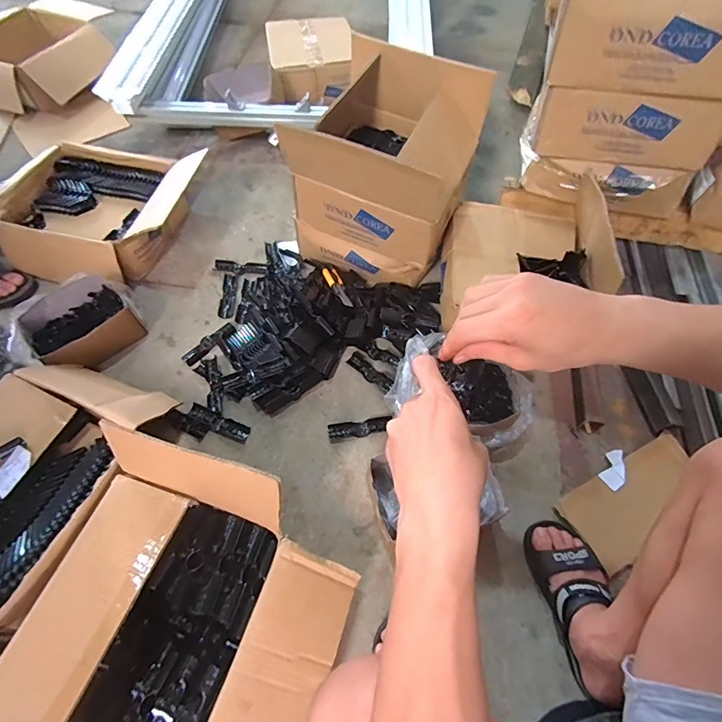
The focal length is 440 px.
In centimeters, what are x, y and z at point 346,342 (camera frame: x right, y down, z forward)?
(-3.1, -3.8, 92.1)

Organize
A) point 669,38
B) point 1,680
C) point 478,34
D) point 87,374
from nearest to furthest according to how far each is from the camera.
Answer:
point 1,680 < point 669,38 < point 87,374 < point 478,34

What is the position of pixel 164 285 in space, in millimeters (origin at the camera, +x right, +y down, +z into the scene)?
(-476, -183, 1054)

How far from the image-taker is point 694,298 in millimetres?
978

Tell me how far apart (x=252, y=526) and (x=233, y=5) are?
2048 mm

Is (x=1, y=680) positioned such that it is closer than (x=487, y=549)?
Yes

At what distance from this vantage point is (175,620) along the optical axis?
2.205 feet

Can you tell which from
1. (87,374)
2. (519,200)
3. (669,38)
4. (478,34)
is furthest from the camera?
(478,34)

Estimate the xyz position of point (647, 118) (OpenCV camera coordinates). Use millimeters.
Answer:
(508, -431, 773)

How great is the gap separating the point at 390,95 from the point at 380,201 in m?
0.28

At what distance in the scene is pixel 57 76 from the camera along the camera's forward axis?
4.296 ft

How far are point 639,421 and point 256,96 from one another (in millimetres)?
1303

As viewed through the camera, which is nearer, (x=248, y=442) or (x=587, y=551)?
(x=587, y=551)

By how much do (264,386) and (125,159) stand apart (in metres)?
0.71

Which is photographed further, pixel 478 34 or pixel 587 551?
pixel 478 34

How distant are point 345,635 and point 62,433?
1.963ft

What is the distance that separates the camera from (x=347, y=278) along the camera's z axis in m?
1.07

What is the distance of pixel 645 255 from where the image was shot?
1053 millimetres

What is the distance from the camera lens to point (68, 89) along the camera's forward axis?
1.34 meters

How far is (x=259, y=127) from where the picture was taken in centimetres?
119.6

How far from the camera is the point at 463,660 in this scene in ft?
0.87

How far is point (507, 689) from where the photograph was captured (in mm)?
636

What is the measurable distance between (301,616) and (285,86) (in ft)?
4.59
